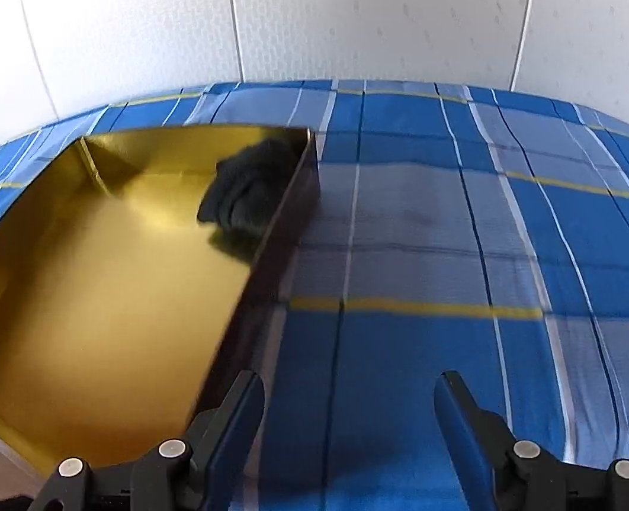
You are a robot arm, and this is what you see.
What's the camera's distance to the surface at <365, 373>?
192mm
Range to the surface at <313, 48>?
432mm
Give me the direct distance from the surface at <313, 48> to the surface at <141, 385>.
434mm
